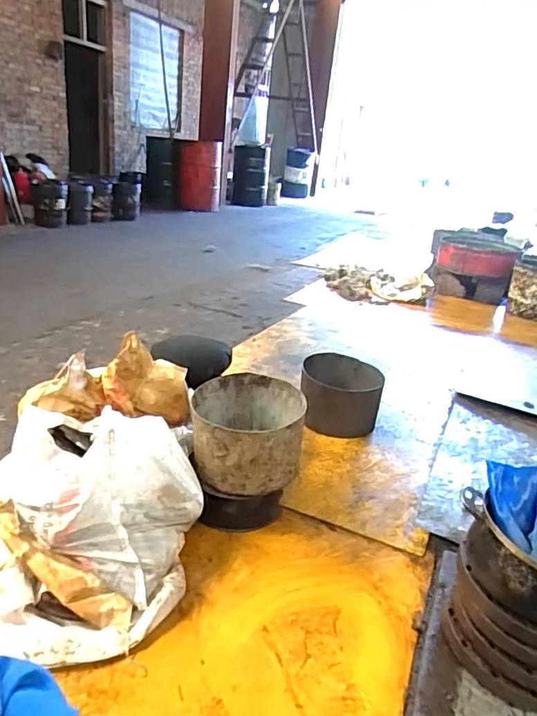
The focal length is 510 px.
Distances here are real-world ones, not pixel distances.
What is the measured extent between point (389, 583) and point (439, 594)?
0.362 ft

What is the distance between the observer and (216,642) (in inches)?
39.32

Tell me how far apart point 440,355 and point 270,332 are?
83.7 cm

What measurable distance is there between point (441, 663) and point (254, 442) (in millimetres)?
556

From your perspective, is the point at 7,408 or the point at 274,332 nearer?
the point at 7,408

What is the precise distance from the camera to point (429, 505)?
1350mm

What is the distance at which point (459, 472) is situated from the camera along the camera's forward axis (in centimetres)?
149.7

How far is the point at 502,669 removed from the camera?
88.3 cm

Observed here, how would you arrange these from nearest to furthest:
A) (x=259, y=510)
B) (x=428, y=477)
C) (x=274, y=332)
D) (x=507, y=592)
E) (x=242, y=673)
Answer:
1. (x=507, y=592)
2. (x=242, y=673)
3. (x=259, y=510)
4. (x=428, y=477)
5. (x=274, y=332)

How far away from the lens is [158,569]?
1.060 m

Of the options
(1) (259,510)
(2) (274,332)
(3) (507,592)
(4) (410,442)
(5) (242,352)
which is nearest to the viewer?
(3) (507,592)

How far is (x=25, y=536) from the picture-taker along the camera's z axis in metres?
1.012

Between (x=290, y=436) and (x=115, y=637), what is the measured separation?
539 mm

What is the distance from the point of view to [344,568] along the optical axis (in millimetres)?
1182

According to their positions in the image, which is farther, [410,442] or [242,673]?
[410,442]

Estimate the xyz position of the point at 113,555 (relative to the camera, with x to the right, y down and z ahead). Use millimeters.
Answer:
(-309, 394, 1024)

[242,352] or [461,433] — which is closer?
[461,433]

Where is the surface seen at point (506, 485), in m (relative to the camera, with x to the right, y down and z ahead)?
(0.444, 0.237, 0.956)

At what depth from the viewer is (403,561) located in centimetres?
121.8

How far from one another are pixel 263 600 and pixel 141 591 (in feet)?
0.850

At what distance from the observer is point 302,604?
1.088 m

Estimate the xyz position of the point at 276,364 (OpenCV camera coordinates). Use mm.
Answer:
(35, 29, 2247)

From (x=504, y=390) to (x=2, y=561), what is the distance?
74.10 inches
